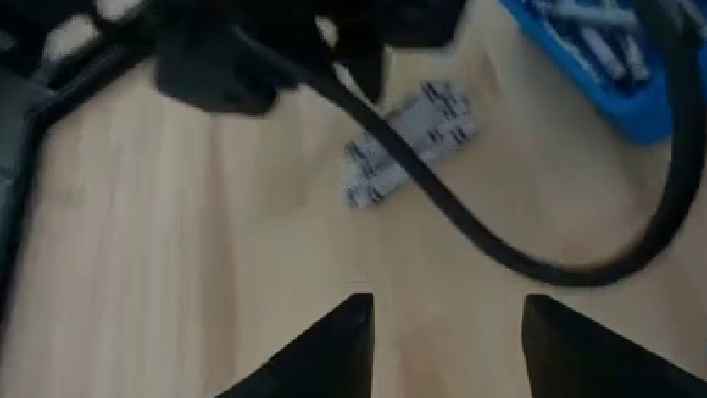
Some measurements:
From where the picture was taken, pixel [368, 288] is about 31 centimeters away.
The camera is separated from pixel [475, 278] by 27 centimeters.
The depth of pixel [651, 122] is 23 centimeters.
The estimated distance from pixel [651, 122] to pixel [209, 388] is 29 centimeters.
From pixel [289, 49] to pixel [475, 278] it is 14 centimeters.
